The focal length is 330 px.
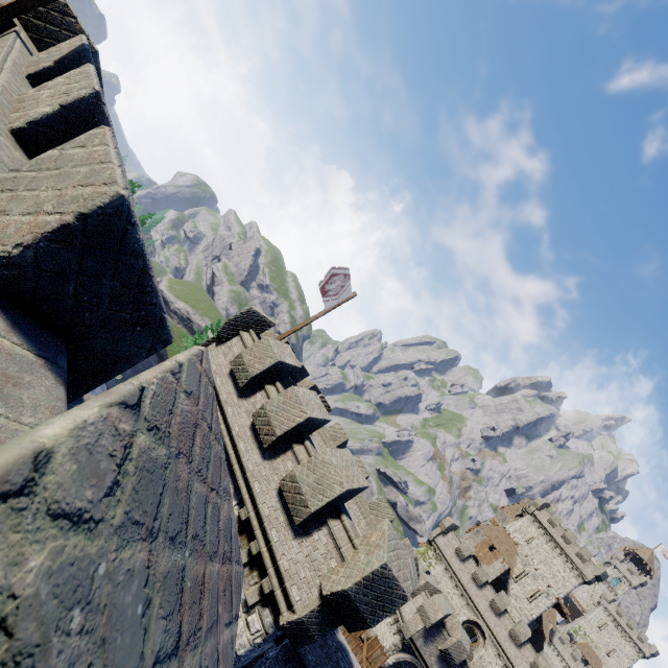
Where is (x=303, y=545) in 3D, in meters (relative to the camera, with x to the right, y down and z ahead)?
(-0.86, 5.89, 9.30)

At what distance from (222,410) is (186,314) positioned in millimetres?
70936

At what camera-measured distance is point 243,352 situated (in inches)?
506

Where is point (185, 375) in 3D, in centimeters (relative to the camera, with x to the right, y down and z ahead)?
(-56, 16, 126)

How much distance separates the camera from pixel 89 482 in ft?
1.97

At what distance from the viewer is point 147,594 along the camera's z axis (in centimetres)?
76

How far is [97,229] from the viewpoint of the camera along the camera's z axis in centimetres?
203

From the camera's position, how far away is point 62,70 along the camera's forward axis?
493 centimetres

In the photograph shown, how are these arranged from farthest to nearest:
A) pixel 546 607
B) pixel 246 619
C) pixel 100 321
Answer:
1. pixel 546 607
2. pixel 246 619
3. pixel 100 321

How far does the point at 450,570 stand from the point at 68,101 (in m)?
53.7

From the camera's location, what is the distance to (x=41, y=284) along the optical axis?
6.84 ft

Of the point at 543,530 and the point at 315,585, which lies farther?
the point at 543,530

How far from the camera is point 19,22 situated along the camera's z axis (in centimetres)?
633

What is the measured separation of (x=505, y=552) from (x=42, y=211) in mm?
65028

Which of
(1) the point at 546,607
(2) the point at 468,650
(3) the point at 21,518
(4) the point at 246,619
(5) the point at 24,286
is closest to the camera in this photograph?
(3) the point at 21,518

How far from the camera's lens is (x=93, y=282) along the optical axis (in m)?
2.22

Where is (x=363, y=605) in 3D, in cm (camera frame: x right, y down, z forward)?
(73, 668, 821)

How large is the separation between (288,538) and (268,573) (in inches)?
38.9

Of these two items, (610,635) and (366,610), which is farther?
(610,635)

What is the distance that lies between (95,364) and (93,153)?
1.57 m

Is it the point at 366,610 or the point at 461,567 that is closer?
the point at 366,610

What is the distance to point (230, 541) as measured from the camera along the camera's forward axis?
162 centimetres

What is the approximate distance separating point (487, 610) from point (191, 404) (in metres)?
53.6
